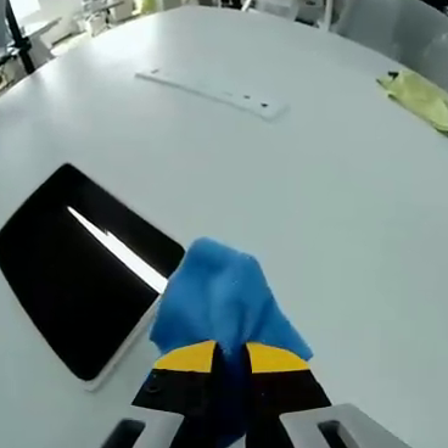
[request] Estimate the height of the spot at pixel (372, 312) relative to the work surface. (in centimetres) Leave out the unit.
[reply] 0.0
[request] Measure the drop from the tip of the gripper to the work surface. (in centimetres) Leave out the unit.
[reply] 7.6
